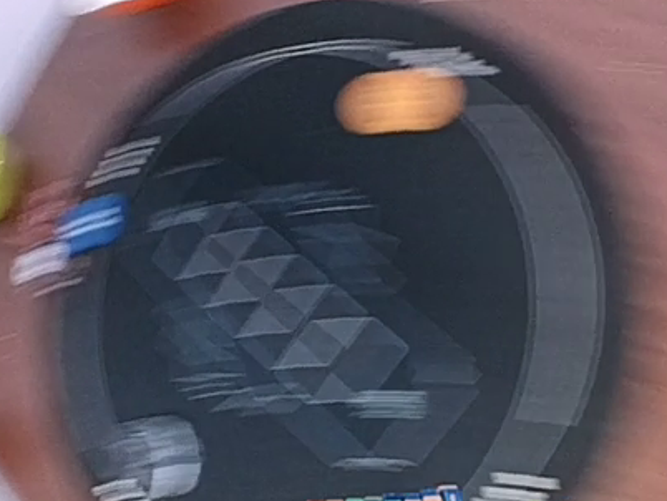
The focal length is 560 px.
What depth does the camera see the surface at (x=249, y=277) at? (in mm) 399 mm
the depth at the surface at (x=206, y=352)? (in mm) 400 mm
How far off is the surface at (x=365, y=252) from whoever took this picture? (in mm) 365 mm
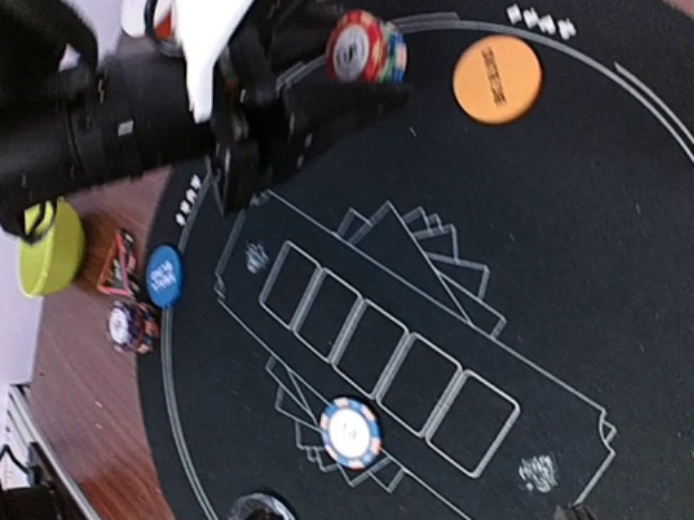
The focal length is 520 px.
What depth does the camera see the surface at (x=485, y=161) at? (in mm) 257 mm
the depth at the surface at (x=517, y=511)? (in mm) 224 mm
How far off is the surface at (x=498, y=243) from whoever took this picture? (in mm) 248 mm
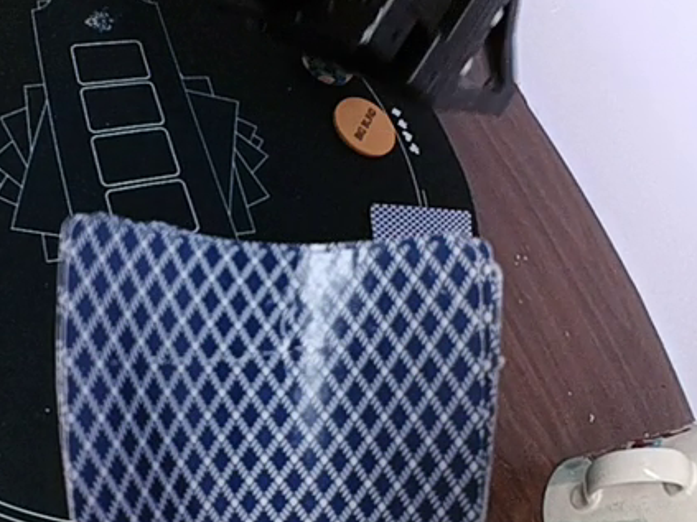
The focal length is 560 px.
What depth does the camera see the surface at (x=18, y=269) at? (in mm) 235 mm
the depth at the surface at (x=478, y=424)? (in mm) 70 mm
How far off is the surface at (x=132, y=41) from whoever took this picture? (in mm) 319 mm
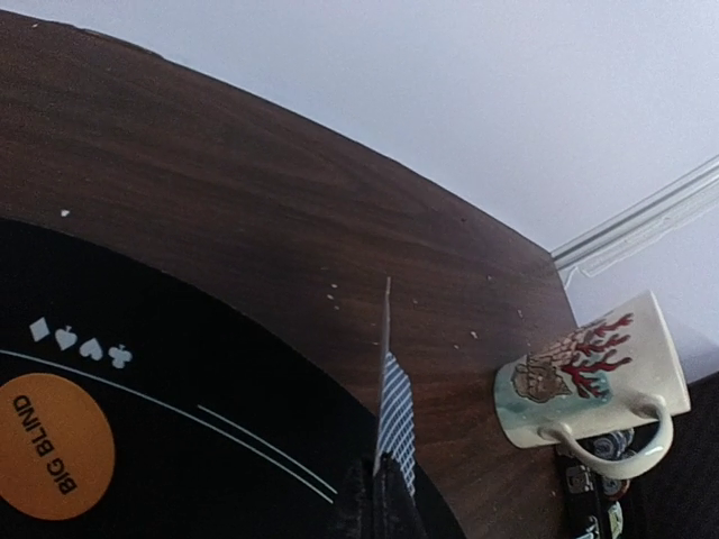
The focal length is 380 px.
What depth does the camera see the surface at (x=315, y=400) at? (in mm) 167 mm
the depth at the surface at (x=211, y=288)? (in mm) 159 mm
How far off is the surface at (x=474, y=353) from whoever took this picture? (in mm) 282 mm
